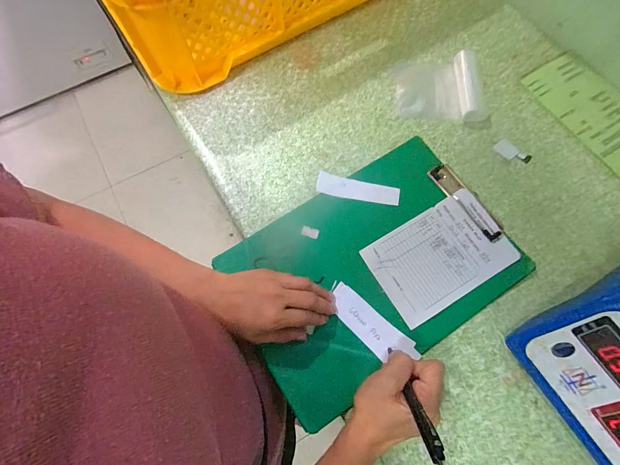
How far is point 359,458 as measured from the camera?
0.948 ft

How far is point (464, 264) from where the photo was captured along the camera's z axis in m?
0.388

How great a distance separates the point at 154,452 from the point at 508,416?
351 millimetres

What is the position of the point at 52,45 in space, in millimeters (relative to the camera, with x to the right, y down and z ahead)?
(-1040, -755, 1290)

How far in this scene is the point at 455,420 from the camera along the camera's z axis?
0.340m

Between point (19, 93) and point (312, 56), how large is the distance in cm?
154.8

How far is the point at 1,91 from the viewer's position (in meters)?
1.329

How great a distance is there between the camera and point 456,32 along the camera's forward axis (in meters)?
0.520

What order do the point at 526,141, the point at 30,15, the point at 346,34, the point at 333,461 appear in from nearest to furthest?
the point at 333,461 < the point at 526,141 < the point at 346,34 < the point at 30,15

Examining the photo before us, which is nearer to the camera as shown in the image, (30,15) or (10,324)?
(10,324)

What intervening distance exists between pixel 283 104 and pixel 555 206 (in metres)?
0.395

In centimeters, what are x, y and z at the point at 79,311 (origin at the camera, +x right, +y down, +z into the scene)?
(-12.0, 4.1, 16.6)

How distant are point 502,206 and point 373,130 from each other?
0.657 ft

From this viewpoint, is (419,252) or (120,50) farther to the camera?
(120,50)

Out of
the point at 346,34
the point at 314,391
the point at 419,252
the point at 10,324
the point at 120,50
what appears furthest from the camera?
the point at 120,50

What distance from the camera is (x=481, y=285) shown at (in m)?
0.380

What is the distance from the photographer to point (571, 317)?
0.309 meters

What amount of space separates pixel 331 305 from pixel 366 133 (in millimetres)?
248

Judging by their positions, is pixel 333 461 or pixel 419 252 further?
pixel 419 252

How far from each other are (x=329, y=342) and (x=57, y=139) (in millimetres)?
1584

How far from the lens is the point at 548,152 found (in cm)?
44.3

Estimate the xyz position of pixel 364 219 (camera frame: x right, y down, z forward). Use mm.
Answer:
(70, -16, 409)

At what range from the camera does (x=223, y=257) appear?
389 millimetres
